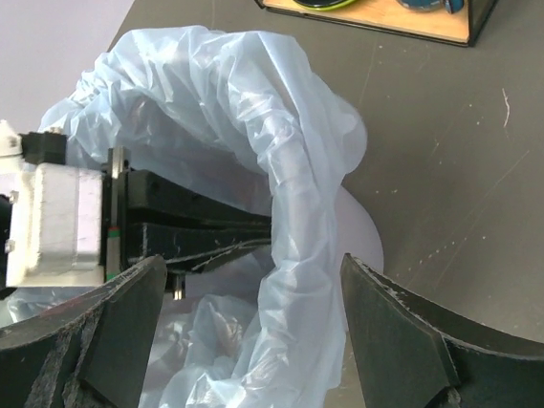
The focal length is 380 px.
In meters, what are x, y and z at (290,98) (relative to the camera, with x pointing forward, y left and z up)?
(0.189, -0.009, 0.053)

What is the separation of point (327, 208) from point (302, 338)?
0.064 metres

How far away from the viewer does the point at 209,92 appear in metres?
0.213

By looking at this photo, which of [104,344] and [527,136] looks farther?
[527,136]

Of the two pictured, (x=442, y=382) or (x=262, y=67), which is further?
(x=262, y=67)

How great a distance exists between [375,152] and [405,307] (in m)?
0.363

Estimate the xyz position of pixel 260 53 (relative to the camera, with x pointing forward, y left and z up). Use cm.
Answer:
(19.3, 0.6, 7.7)

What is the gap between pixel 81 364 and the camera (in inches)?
3.02

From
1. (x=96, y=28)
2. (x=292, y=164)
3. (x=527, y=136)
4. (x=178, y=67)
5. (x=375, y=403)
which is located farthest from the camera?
(x=96, y=28)

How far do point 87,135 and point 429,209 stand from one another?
12.96 inches

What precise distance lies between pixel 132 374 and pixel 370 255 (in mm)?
332

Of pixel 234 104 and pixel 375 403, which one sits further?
pixel 234 104

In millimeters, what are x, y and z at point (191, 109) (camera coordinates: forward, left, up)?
(234, 50, 59)

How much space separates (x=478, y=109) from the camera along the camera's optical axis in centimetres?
39.0

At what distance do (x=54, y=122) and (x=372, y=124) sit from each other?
328 mm

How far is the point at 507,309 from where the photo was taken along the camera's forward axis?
13.71 inches

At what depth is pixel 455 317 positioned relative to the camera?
0.291 feet

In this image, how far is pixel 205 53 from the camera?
0.660ft

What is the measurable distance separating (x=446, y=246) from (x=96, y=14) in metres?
0.751

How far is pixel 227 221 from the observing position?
0.774 ft

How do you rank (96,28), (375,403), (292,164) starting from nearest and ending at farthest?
(375,403)
(292,164)
(96,28)

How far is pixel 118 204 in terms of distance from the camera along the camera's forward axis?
0.193m

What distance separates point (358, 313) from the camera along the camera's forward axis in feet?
0.411
